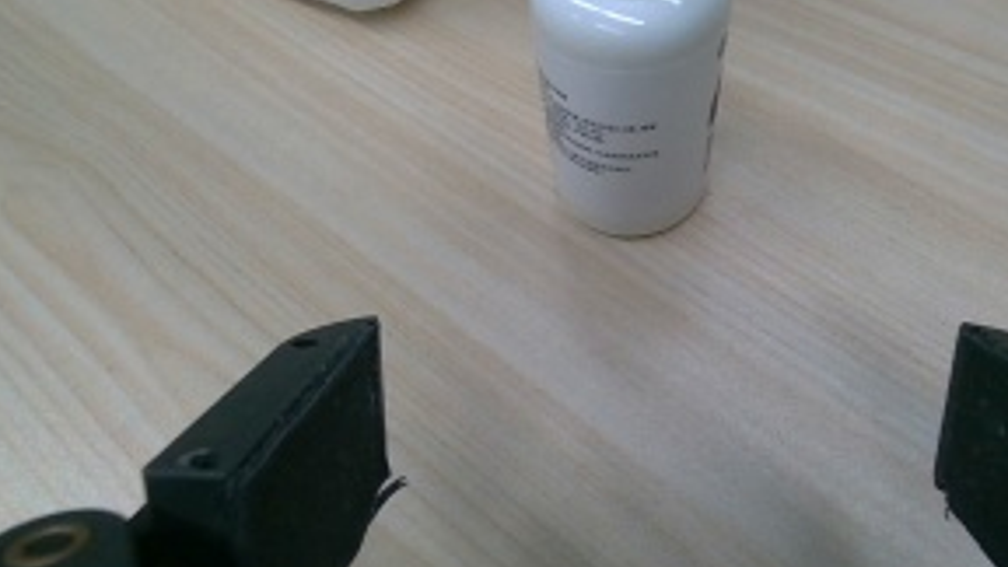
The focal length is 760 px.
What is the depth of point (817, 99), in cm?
16.7
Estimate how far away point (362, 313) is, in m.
0.146
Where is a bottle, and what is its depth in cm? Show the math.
Pixel: (628, 71)
Edge pixels: (537, 61), (722, 61)
Span in the image = 722 - 537 = 185 px
Real span ≈ 2.9 cm
Distance from the camera = focal length · real span / span in the image = 760 · 2.9 / 185 = 11.9 cm
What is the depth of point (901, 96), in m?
0.166
